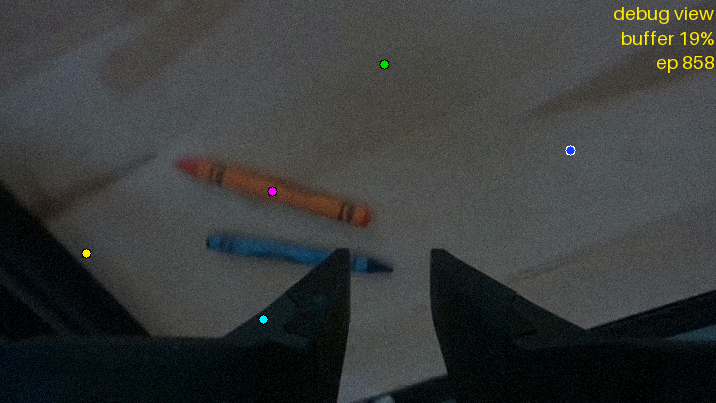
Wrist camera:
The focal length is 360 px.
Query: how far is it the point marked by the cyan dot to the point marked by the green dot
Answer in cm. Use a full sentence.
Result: The 3D distance between the point marked by the cyan dot and the point marked by the green dot comes to 11.4 cm.
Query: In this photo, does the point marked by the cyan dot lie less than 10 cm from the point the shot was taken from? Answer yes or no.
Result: yes
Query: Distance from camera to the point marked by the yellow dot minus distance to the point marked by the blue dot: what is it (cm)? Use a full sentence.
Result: Depth-wise, the point marked by the yellow dot exceeds the point marked by the blue dot by 4.0 cm.
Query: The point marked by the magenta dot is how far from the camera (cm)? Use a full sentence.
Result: In this image, the depth of the point marked by the magenta dot is roughly 16.8 cm.
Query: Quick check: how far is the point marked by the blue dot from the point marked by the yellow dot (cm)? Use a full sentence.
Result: The point marked by the blue dot and the point marked by the yellow dot are 24.6 cm apart.
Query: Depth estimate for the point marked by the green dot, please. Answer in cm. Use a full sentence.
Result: From the lens, the point marked by the green dot is about 14.4 cm away.
